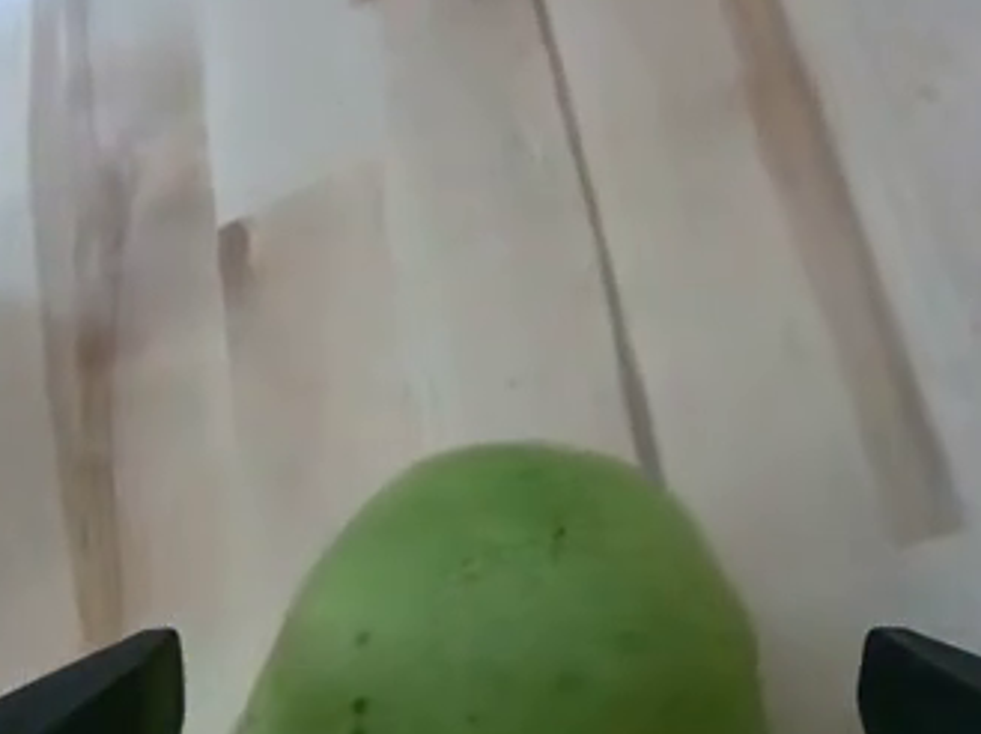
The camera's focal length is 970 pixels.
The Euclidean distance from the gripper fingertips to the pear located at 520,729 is 0.3 inches.
